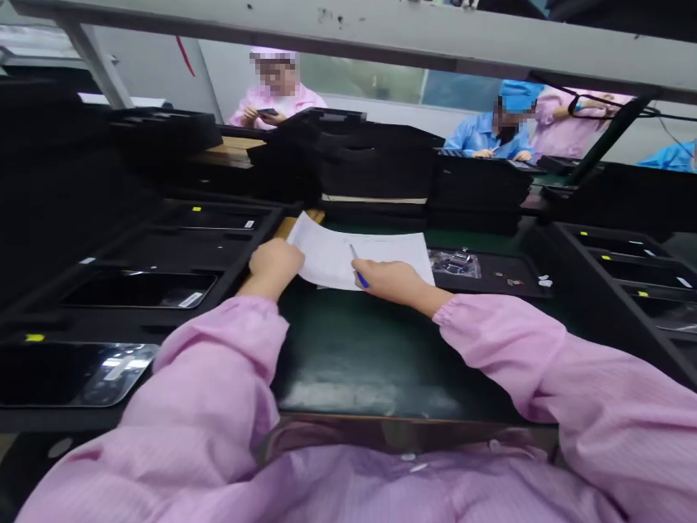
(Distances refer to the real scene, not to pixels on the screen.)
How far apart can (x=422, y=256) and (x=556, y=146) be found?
1.616m

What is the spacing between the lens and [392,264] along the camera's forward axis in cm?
37.8

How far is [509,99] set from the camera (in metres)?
1.051

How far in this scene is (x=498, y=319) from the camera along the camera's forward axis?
265 millimetres

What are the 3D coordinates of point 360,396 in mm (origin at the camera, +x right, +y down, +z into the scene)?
(17, 210, 323)

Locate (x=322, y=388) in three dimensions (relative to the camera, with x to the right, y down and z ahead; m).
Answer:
(-0.029, 0.201, 0.335)

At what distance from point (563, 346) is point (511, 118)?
1.478 metres

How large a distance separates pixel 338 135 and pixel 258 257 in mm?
280

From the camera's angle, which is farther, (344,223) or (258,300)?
(344,223)

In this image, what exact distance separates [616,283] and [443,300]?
0.303 meters

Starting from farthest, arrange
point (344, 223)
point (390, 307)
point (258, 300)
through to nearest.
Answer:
point (344, 223) > point (390, 307) > point (258, 300)

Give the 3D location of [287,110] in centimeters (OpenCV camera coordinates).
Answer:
(-27.9, -93.5, 125.7)

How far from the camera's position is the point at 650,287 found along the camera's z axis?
0.358 m

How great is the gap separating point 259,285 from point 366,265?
139 mm

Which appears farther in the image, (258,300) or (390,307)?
(390,307)

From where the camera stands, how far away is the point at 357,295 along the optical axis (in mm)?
454

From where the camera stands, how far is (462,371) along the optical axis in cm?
33.3

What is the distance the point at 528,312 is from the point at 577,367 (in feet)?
0.255

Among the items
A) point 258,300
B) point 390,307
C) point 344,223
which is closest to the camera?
point 258,300

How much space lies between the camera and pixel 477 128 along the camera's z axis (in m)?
1.308

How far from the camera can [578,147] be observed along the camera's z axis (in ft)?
4.144

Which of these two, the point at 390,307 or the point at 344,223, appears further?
the point at 344,223

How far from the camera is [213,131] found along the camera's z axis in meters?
0.991
